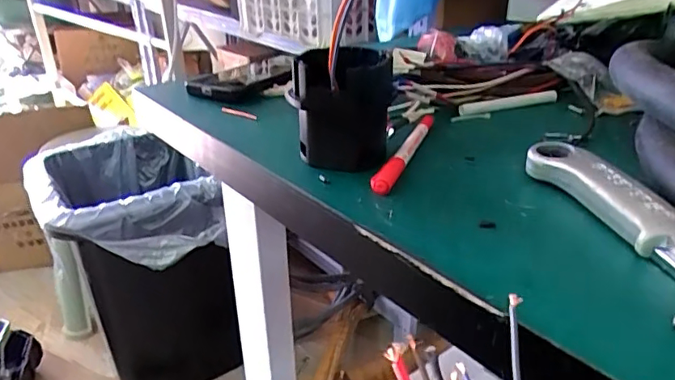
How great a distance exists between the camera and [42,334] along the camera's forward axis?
4.796 ft

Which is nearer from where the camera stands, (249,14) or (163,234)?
(163,234)

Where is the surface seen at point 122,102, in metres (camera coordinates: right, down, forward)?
(-0.972, -0.397, 2.466)

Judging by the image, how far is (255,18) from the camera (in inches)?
47.10

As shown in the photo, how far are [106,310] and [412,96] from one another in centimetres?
81.9

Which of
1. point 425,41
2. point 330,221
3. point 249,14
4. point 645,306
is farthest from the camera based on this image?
point 249,14

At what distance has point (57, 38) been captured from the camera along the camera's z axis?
8.477 feet

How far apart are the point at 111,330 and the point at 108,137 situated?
431 mm

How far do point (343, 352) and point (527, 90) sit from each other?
0.931 m

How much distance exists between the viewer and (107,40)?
260.6 centimetres

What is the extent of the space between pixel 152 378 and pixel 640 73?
114.0 cm

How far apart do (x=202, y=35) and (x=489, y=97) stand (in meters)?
1.730

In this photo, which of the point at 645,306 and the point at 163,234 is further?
the point at 163,234

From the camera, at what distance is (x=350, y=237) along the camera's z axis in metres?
0.328

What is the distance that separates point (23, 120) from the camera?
1.453m

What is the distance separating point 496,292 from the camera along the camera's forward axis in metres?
0.259

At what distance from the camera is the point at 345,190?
364 mm

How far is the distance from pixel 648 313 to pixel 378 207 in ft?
0.503

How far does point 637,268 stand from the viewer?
0.931 ft

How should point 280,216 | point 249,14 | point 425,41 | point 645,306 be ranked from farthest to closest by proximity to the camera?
1. point 249,14
2. point 425,41
3. point 280,216
4. point 645,306

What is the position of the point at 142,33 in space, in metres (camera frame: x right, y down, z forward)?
(-0.655, -0.527, 1.834)

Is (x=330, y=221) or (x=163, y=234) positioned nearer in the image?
(x=330, y=221)

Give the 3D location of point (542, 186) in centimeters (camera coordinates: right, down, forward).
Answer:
(13.6, -0.2, 36.2)
